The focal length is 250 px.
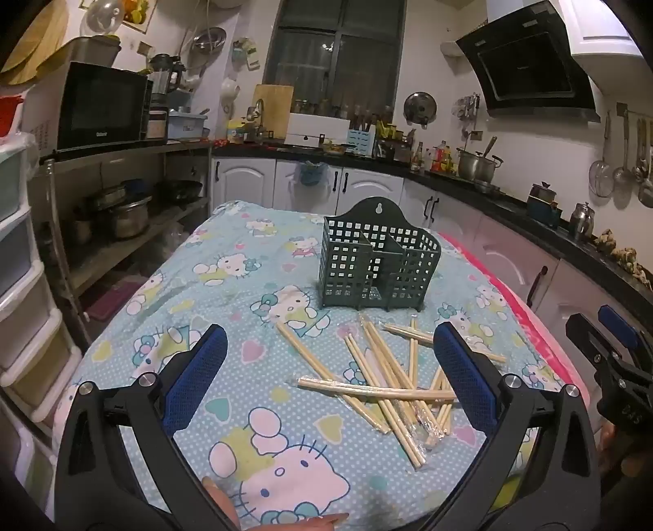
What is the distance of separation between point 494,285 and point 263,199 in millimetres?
1380

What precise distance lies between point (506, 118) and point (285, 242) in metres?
1.647

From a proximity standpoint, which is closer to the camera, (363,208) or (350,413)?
(350,413)

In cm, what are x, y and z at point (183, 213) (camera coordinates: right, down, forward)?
(-74.4, -24.6, 115.3)

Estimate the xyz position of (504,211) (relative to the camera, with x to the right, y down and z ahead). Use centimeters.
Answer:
(56.7, -15.4, 64.3)

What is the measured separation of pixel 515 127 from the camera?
1060 millimetres

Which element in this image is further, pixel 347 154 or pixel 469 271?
pixel 347 154

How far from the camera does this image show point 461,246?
29.53 inches

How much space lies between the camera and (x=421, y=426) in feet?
0.636

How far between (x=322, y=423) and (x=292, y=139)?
2.040m

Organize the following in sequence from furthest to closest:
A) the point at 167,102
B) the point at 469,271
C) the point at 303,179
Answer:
the point at 303,179, the point at 167,102, the point at 469,271

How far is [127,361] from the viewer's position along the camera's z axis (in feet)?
0.669

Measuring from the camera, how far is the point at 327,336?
12.56 inches

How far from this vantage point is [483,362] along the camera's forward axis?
0.243 feet

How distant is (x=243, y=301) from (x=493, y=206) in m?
0.807

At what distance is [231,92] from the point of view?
4.824 feet

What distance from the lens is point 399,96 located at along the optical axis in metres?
1.734
